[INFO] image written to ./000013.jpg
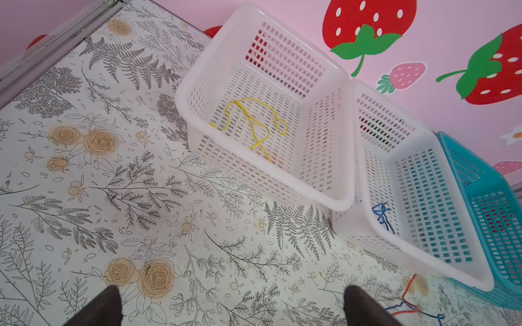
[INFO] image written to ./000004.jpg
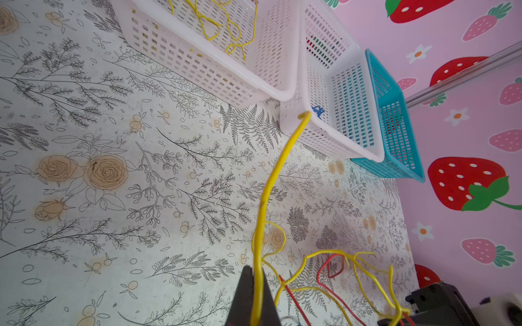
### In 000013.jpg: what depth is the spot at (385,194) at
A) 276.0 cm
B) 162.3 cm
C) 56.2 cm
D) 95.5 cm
C) 56.2 cm

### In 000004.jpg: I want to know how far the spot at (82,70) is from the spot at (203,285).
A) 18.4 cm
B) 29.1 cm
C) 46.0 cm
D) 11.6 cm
B) 29.1 cm

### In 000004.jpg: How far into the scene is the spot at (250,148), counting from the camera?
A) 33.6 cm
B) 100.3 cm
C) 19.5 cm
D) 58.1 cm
A) 33.6 cm

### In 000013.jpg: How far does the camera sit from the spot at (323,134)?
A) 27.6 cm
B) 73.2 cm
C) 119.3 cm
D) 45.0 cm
D) 45.0 cm

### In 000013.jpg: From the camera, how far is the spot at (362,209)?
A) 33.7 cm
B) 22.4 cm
A) 33.7 cm

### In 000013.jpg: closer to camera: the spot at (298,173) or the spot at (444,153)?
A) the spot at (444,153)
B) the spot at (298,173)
B) the spot at (298,173)

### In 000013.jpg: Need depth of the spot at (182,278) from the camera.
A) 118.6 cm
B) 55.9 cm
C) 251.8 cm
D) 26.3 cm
D) 26.3 cm

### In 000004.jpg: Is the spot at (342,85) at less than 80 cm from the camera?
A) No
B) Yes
B) Yes

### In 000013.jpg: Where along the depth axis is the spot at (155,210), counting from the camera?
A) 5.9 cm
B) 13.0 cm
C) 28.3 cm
C) 28.3 cm

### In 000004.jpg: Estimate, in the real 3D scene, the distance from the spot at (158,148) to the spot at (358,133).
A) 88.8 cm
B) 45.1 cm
B) 45.1 cm

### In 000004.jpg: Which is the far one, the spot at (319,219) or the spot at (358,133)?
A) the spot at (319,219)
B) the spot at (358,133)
B) the spot at (358,133)

